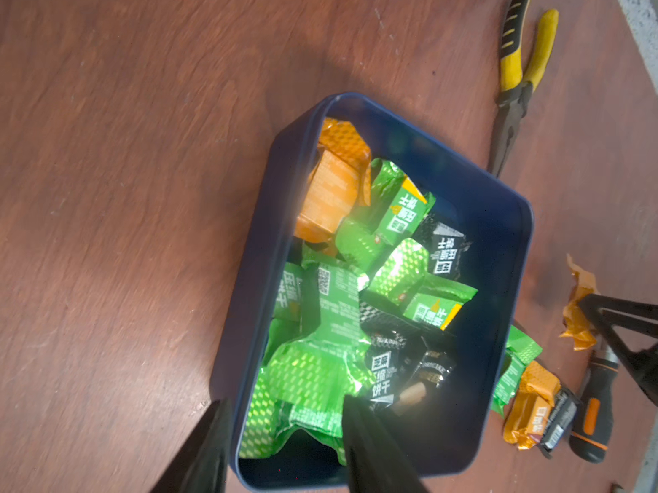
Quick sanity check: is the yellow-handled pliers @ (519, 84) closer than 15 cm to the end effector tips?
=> Nope.
